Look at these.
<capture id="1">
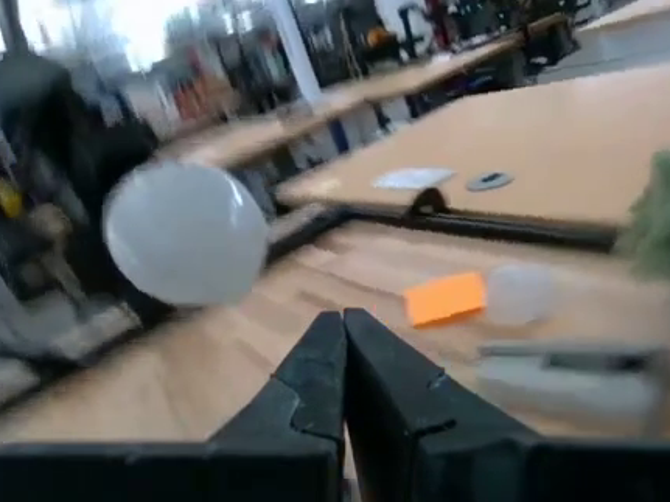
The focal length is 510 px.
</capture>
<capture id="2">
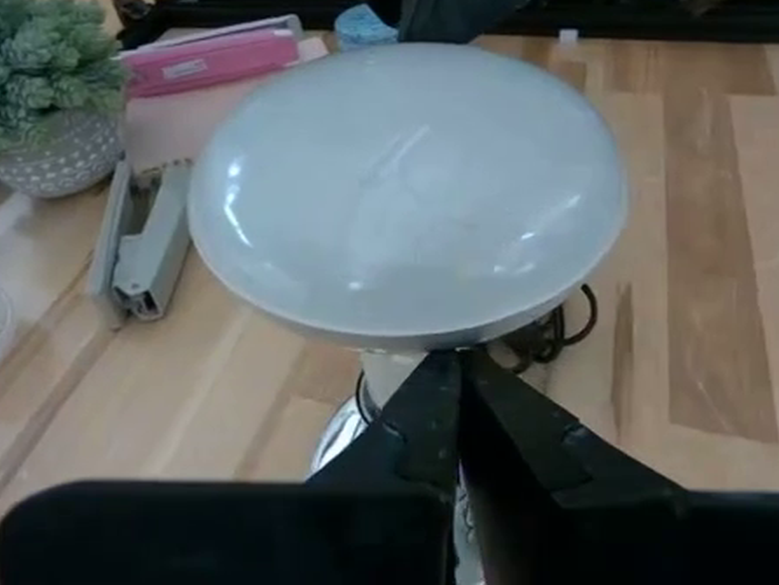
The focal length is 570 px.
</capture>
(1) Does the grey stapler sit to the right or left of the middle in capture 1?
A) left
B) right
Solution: B
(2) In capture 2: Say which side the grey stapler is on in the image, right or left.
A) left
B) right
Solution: A
